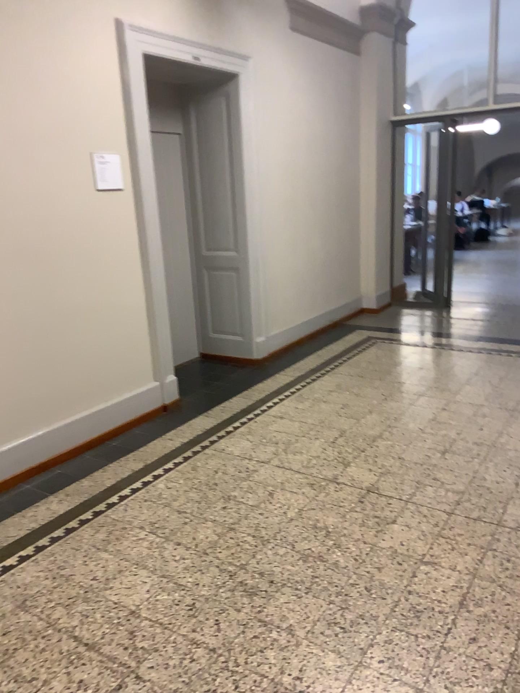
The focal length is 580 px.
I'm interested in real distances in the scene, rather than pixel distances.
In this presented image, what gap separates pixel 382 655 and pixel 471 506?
3.36ft

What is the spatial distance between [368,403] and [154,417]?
147cm

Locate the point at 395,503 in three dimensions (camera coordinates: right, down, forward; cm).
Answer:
(64, 77, 270)

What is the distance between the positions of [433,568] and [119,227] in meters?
2.64

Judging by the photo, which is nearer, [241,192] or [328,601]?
[328,601]

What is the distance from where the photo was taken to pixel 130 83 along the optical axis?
3.58 metres

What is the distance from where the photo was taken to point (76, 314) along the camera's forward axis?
11.2 feet

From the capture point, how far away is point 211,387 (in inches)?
175

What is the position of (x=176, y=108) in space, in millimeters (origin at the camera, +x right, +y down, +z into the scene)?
(-683, -1905, 4754)

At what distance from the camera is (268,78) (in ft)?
16.1

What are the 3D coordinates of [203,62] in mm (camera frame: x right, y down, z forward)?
(-399, -1983, 4125)

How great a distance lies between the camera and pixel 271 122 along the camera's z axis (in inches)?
196

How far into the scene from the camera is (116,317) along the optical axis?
371 cm

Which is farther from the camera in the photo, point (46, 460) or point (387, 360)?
point (387, 360)

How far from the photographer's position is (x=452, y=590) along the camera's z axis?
2117 millimetres

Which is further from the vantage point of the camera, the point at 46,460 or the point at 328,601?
the point at 46,460

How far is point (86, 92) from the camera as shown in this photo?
3334 mm

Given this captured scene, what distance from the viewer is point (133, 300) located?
12.5ft

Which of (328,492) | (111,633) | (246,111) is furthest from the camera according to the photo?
(246,111)

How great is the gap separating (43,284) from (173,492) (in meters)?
1.35

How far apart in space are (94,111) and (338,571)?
2.83m

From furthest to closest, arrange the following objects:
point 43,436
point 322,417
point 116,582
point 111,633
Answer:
point 322,417
point 43,436
point 116,582
point 111,633

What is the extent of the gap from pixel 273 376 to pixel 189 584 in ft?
8.19
